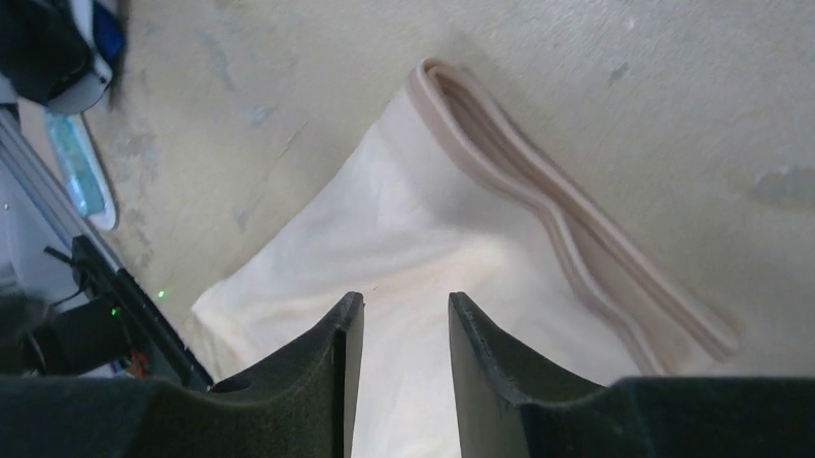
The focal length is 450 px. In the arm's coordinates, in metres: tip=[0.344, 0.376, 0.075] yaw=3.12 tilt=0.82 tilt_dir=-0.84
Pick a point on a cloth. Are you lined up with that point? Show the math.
Cloth: pixel (449, 211)
Where the gripper would land, going straight down: (480, 257)
Error right in the picture ≈ -0.009 m
Error up in the picture ≈ 0.021 m
Picture right, in the arm's axes = (cos(yaw), sin(yaw)) = (cos(3.12), sin(3.12)) = (-1.000, 0.022)
Picture up, in the arm's axes = (-sin(yaw), cos(yaw)) = (-0.022, -1.000)
Move = error right * picture right + error up * picture up = -0.009 * (-1.000, 0.022) + 0.021 * (-0.022, -1.000) = (0.009, -0.021) m
New position = tip + move = (0.344, 0.376) + (0.009, -0.021) = (0.353, 0.355) m
Length of the move = sqrt(0.009^2 + (-0.021)^2) = 0.023 m
Lined up (within 0.02 m)? 0.023 >= 0.02, so no
